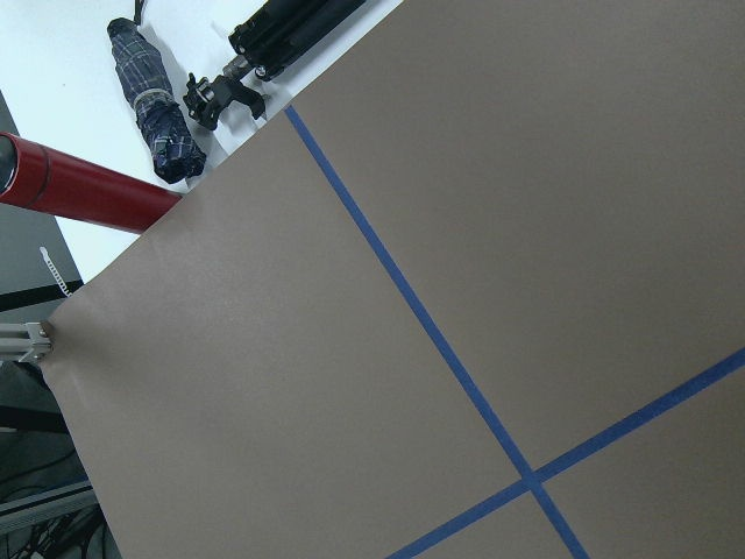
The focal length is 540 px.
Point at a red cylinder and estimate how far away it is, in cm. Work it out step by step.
Location: (80, 192)
Opposite edges: (71, 219), (91, 163)
Size in pixels = sqrt((91 - 71)^2 + (219 - 163)^2) = 59 px
Physical size ≈ 6.2 cm
Distance = focal length * physical size / size in pixels = 540 * 6.2 / 59 = 56.7 cm
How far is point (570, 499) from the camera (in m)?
0.409
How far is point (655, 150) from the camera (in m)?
0.409
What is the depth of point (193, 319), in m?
0.551
